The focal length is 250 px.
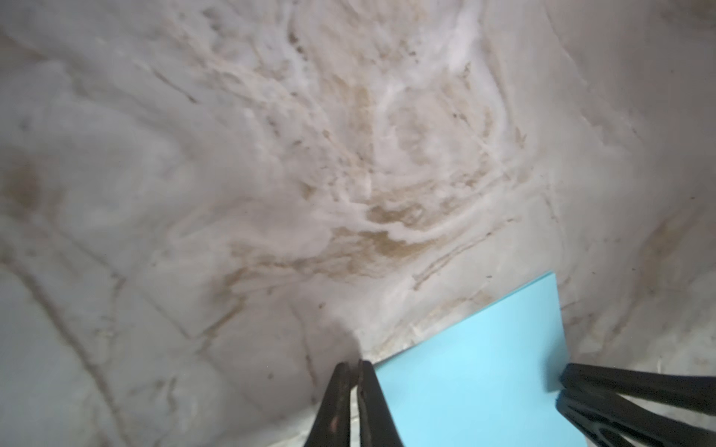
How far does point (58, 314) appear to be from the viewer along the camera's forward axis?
0.237 feet

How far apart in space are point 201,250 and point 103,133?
0.131 feet

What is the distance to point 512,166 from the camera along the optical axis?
108 millimetres

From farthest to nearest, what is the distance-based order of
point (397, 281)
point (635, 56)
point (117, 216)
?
point (635, 56), point (397, 281), point (117, 216)

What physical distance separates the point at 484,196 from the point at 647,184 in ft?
0.336

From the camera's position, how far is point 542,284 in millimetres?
119

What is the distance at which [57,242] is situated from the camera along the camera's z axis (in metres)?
0.071

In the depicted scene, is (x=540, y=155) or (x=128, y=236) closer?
(x=128, y=236)

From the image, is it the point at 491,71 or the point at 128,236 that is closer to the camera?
the point at 128,236

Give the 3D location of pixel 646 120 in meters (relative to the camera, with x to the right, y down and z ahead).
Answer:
(0.148, -0.054, 0.127)

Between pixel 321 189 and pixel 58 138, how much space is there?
0.073 meters

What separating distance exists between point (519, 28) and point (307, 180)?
10.6cm

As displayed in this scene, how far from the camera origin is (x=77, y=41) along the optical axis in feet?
0.223

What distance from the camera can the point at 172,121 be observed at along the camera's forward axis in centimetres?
7.5

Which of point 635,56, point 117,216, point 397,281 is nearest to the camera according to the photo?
point 117,216

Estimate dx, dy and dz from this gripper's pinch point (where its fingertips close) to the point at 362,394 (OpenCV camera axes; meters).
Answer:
(0.004, -0.006, -0.018)

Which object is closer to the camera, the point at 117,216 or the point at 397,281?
the point at 117,216

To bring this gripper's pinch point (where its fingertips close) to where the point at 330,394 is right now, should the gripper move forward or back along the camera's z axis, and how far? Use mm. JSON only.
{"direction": "back", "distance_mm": 17}

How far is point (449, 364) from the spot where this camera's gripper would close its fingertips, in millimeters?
45

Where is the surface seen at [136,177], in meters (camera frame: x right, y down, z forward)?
(-0.064, -0.016, 0.074)

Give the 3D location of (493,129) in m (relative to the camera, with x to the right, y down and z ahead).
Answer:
(0.058, -0.041, 0.104)

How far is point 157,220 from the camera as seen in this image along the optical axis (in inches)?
3.01

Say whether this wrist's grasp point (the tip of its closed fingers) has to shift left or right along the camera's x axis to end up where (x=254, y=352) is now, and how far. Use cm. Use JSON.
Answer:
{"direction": "left", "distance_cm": 3.3}

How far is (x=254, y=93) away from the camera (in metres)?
0.080

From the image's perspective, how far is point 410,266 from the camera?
10.0 cm

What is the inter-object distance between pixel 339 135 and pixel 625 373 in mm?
154

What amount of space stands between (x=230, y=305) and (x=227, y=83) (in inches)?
2.61
